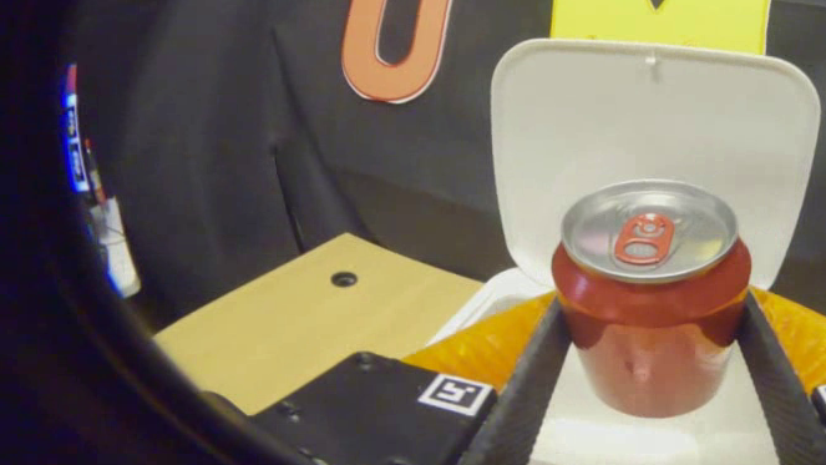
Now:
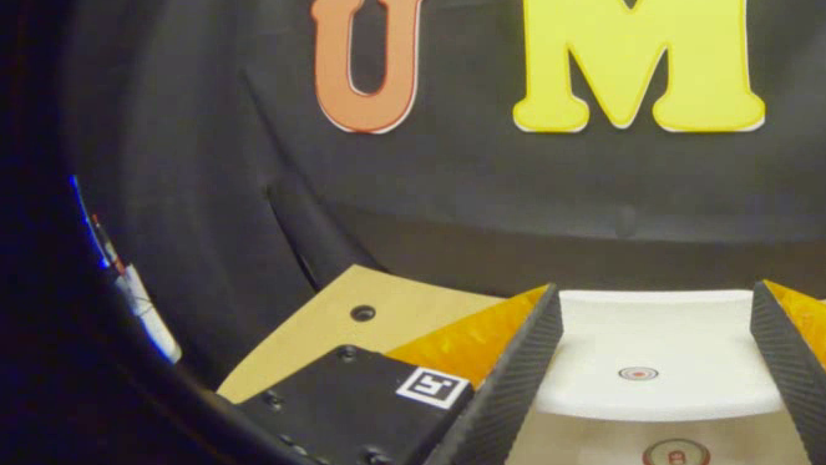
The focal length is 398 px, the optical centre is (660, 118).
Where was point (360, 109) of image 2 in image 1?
[381, 78]
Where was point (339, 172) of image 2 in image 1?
[349, 138]
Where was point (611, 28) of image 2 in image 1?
[635, 25]
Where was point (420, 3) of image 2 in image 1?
out of view
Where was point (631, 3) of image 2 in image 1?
[657, 3]
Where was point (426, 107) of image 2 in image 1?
[445, 84]
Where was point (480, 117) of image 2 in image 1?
hidden
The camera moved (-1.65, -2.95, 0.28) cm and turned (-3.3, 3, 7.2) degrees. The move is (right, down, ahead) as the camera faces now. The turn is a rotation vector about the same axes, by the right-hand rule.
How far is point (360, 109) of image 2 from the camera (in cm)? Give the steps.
Same point in image 1: (381, 78)
Lens distortion: too large to triangulate
Estimated depth ≈ 55.2 cm
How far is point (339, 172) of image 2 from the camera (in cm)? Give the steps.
Same point in image 1: (349, 138)
Lens distortion: too large to triangulate
Estimated depth ≈ 57.2 cm
